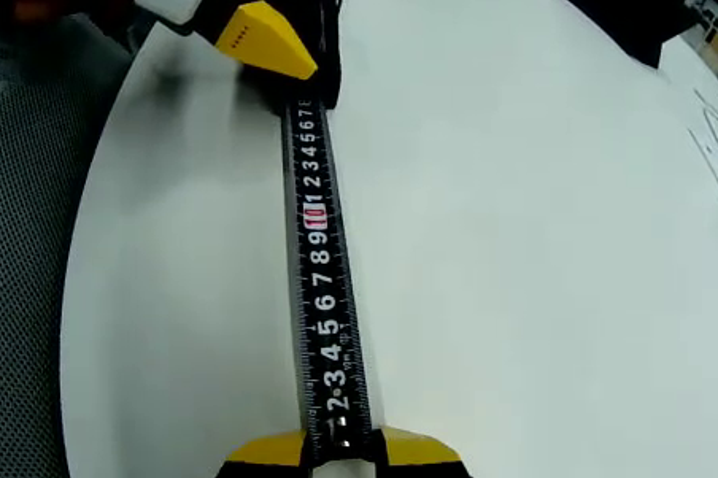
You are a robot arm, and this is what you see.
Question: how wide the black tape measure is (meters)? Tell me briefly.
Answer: Maybe 0.022m.

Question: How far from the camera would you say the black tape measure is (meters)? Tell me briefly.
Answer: About 0.125m.

